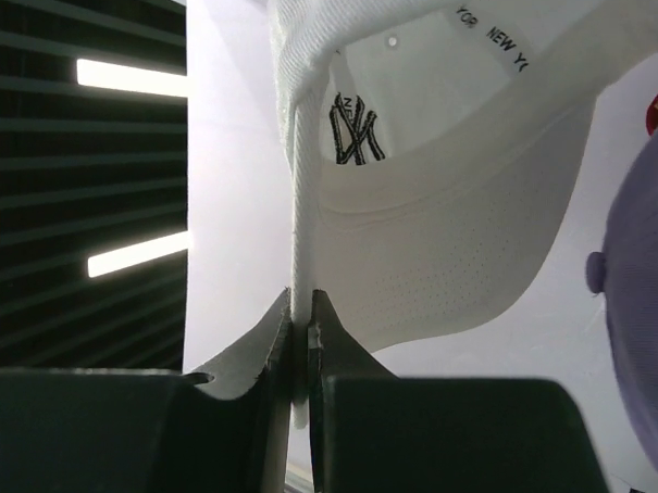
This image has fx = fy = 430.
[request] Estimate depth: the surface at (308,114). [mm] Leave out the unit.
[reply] 103
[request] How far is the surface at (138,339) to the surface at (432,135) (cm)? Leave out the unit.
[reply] 270.5
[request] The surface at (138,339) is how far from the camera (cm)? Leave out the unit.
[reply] 255.1
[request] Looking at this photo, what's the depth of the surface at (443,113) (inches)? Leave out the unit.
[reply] 8.3
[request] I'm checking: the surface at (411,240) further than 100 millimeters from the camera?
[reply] Yes
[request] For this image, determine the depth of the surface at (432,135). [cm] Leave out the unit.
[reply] 20.9
